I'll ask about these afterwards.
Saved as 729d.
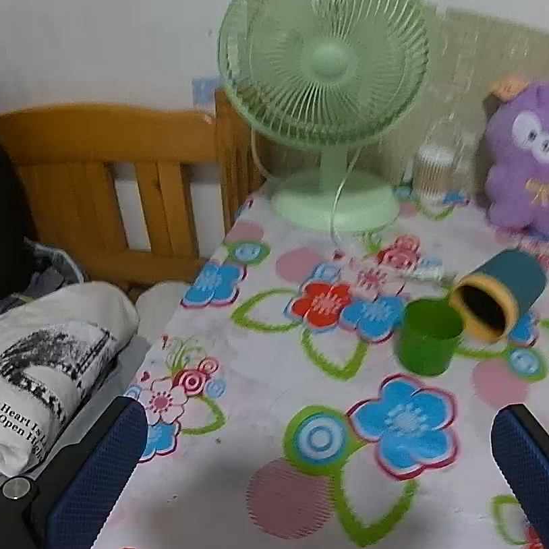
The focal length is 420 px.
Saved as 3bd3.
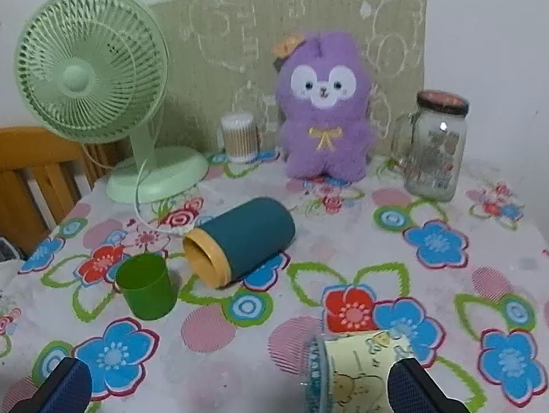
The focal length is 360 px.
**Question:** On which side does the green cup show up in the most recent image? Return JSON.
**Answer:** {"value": "left"}

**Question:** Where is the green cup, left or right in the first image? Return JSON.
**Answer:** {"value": "right"}

